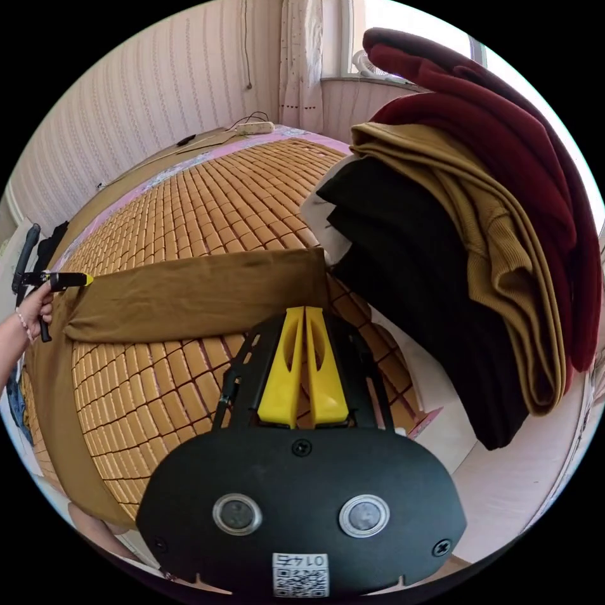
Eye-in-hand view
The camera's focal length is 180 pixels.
Question: Which lies at a shorter distance from the camera: the surface at (227, 317) or the surface at (283, 226)?
Answer: The surface at (227, 317).

Question: The surface at (380, 315) and the surface at (392, 212): which of them is farther from the lens?
Answer: The surface at (380, 315).

Question: please estimate depth for the surface at (269, 165)
No need to be exact.
Answer: 41 centimetres.

Question: The surface at (433, 252) — depth? No need to be exact.
Answer: 8 centimetres.

Question: Tell me the distance from the camera to the surface at (442, 200). No need to be exact.
Answer: 7 centimetres.

